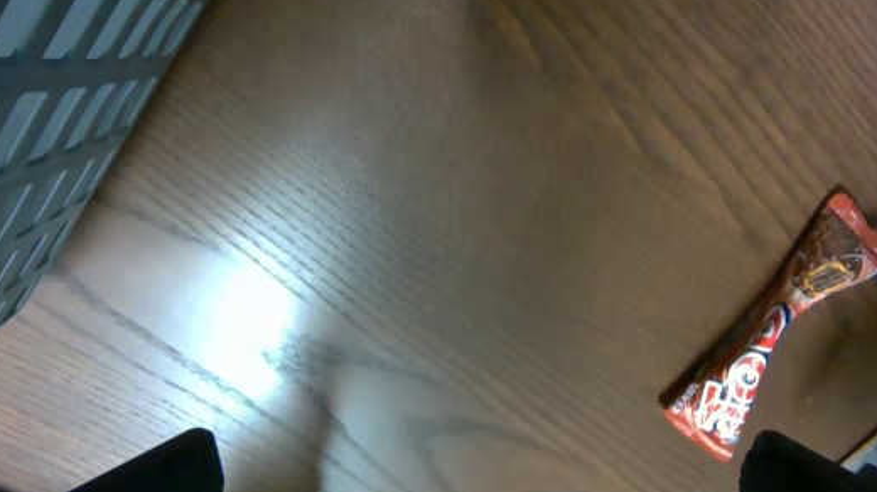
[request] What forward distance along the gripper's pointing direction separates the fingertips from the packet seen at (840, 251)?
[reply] 229 mm
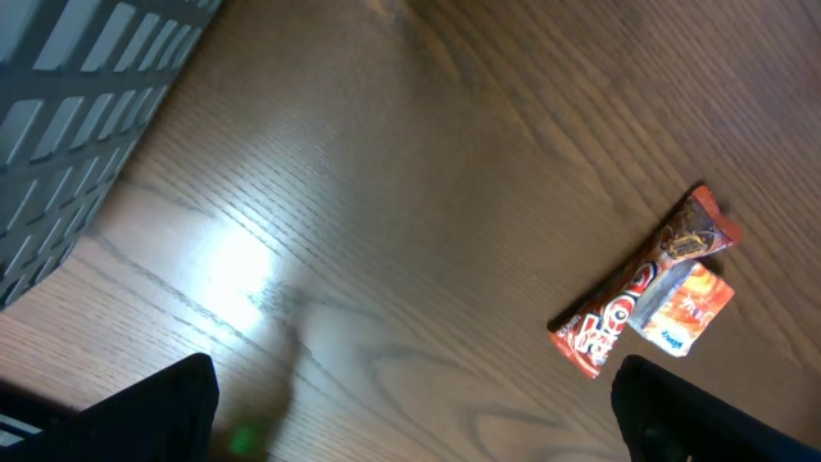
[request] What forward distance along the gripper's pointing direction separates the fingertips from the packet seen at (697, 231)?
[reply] 220 mm
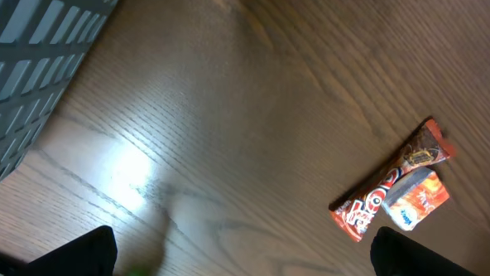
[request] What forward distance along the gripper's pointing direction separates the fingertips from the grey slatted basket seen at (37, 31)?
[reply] 76 mm
